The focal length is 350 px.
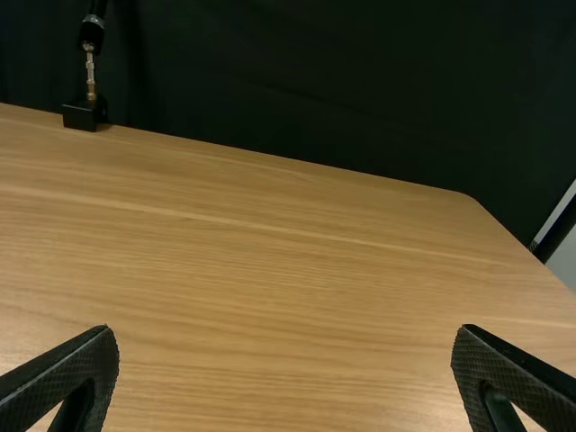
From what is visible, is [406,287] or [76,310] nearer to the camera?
[76,310]

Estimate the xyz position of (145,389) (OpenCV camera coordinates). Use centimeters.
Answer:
(-9.0, 11.3, 22.9)

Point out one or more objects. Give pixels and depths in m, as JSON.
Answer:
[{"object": "dark backdrop", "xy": [315, 73], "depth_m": 0.633}]

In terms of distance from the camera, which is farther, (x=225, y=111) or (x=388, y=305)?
(x=225, y=111)

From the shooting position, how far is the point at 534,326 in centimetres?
37.9

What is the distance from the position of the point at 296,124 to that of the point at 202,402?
0.549 metres

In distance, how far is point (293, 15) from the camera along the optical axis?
58.8 centimetres

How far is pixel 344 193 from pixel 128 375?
1.335 feet

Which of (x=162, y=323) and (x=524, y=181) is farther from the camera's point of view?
(x=524, y=181)

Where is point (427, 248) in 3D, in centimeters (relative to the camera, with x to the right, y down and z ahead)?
(19.5, 4.2, 46.7)

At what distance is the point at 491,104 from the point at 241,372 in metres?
0.673

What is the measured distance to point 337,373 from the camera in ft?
0.895

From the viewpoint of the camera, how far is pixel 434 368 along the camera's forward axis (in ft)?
0.979

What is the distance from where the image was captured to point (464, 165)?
0.717 meters

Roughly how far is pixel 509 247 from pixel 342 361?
392 millimetres

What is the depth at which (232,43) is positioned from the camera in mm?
610

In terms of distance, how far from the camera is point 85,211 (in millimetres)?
369

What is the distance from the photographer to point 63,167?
0.430 metres
